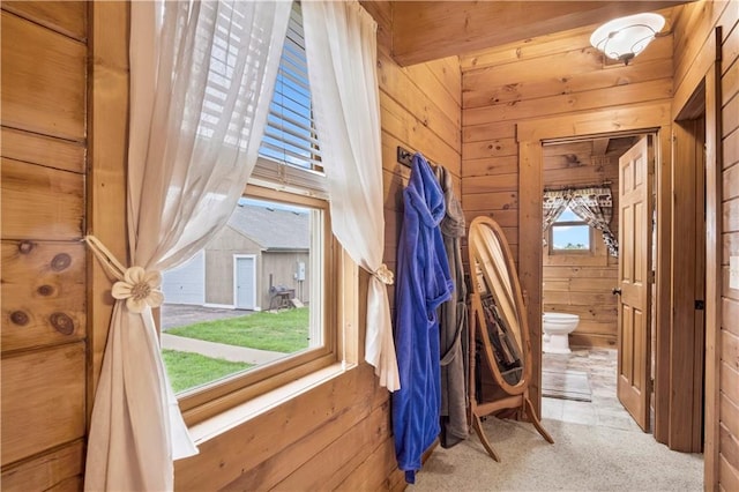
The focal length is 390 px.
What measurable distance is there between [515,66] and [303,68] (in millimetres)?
2121

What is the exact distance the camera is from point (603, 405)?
3.11 metres

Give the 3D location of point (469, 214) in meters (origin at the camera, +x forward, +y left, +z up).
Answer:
(3.05, -0.77, 0.25)

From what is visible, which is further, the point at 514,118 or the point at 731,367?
the point at 514,118

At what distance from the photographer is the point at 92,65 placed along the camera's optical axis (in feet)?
2.42

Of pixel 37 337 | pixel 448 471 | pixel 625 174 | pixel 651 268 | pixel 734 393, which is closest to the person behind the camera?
pixel 37 337

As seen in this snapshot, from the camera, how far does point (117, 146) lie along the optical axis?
0.77 metres

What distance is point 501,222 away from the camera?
2.94m

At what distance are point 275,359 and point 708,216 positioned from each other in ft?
6.36

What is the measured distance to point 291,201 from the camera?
1403 mm

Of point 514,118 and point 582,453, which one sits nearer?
point 582,453

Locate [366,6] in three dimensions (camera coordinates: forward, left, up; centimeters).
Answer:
(174, 1, 106)

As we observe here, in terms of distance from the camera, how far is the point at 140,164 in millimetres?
789

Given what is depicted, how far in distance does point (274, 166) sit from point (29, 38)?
2.17 ft

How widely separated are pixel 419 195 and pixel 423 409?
102 cm

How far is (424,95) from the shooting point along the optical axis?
7.64ft

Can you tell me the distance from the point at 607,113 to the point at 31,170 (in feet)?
10.0

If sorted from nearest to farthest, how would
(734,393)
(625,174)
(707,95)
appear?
(734,393)
(707,95)
(625,174)

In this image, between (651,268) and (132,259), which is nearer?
(132,259)

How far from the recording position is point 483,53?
3.00 meters

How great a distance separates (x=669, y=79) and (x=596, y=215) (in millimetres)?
2672

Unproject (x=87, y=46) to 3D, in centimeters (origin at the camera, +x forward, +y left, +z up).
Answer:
(74, 53, 37)

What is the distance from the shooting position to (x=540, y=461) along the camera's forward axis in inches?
91.0
